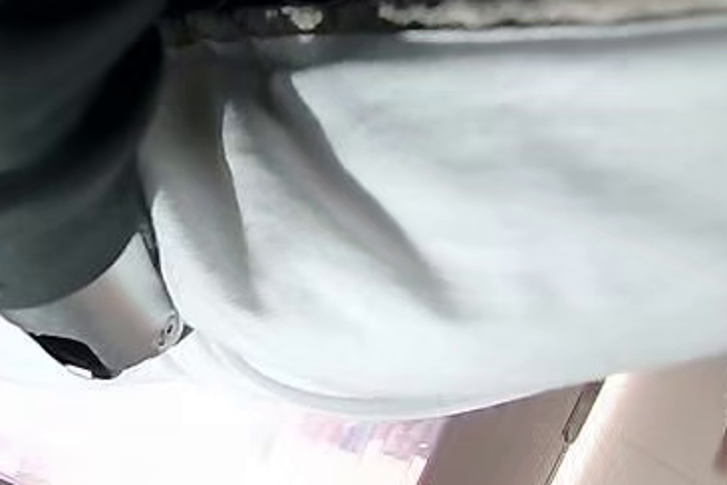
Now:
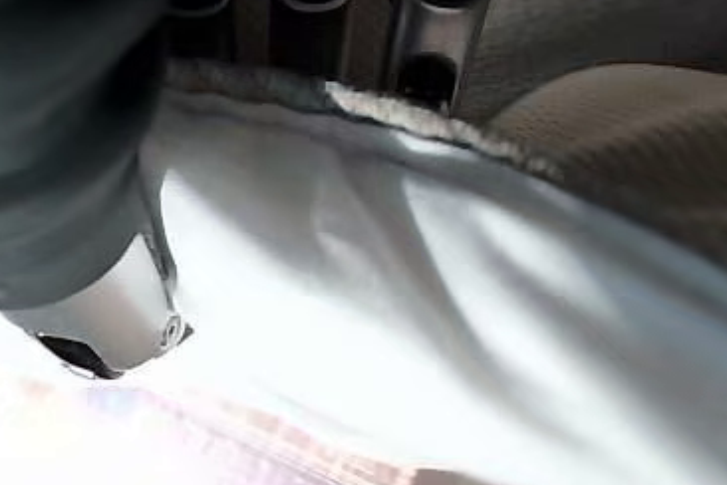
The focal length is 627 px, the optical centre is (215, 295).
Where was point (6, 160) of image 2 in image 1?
on the gripper
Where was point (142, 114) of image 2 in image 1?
on the gripper
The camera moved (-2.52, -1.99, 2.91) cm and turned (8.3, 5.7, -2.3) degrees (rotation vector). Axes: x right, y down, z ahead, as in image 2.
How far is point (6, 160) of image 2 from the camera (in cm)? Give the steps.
In image 1: it moves with the camera, so can't triangulate
Depth by eye ≈ 7.9 cm
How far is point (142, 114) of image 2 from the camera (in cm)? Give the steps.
In image 1: it moves with the camera, so can't triangulate
Depth by eye ≈ 8.7 cm
